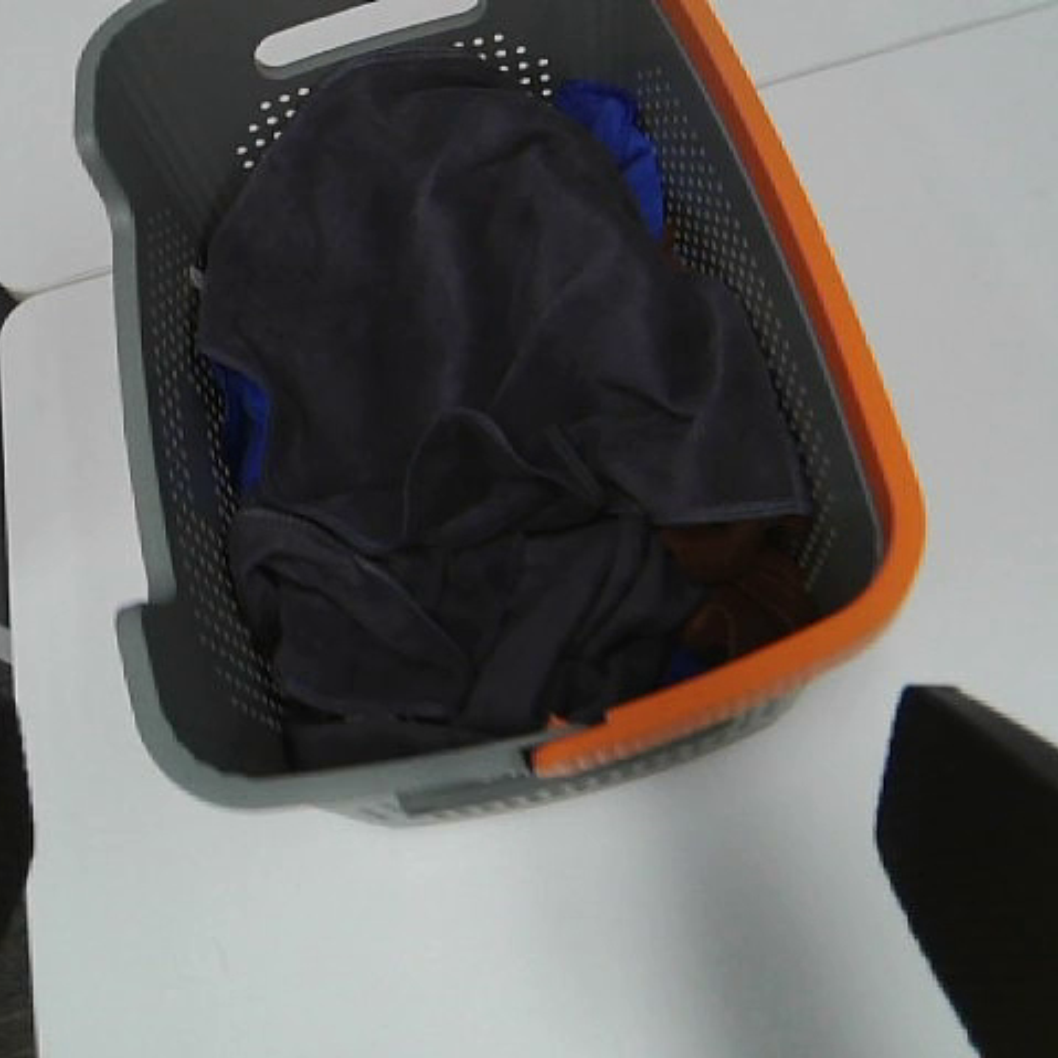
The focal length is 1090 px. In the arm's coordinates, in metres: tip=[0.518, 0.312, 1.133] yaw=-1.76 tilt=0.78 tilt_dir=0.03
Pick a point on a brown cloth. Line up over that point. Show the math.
Brown cloth: pixel (747, 579)
Going straight down, the gripper lands at: (618, 899)
Gap right in the image ≈ 0.063 m
Gap up in the image ≈ 0.124 m
Image right, in the arm's axes = (cos(yaw), sin(yaw)) = (cos(-1.76), sin(-1.76)) = (-0.188, -0.982)
Image up, in the arm's axes = (-sin(yaw), cos(yaw)) = (0.982, -0.188)
Move = gap right × image right + gap up × image up = 0.063 × (-0.188, -0.982) + 0.124 × (0.982, -0.188) = (0.110, -0.085) m
New position = tip + move = (0.518, 0.312) + (0.110, -0.085) = (0.628, 0.227) m
Length of the move = √(0.110² + (-0.085)²) = 0.139 m
Already lined up (within 0.02 m)? 0.139 ≥ 0.02, so no
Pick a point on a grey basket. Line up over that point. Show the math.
Grey basket: pixel (162, 732)
Going straight down, the gripper lands at: (618, 899)
Gap right in the image ≈ -0.131 m
Gap up in the image ≈ 0.042 m
Image right, in the arm's axes = (cos(yaw), sin(yaw)) = (cos(-1.76), sin(-1.76)) = (-0.188, -0.982)
Image up, in the arm's axes = (-sin(yaw), cos(yaw)) = (0.982, -0.188)
Move = gap right × image right + gap up × image up = -0.131 × (-0.188, -0.982) + 0.042 × (0.982, -0.188) = (0.066, 0.121) m
New position = tip + move = (0.518, 0.312) + (0.066, 0.121) = (0.584, 0.433) m
Length of the move = √(0.066² + 0.121²) = 0.138 m
Already lined up (within 0.02 m)? 0.138 ≥ 0.02, so no
